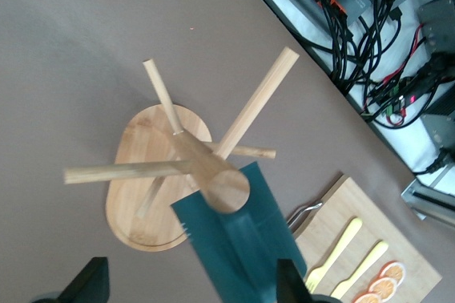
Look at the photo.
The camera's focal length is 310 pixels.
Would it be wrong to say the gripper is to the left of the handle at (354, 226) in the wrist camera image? no
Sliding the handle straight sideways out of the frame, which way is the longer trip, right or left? left
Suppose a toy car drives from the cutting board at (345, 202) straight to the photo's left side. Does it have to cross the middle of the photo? yes
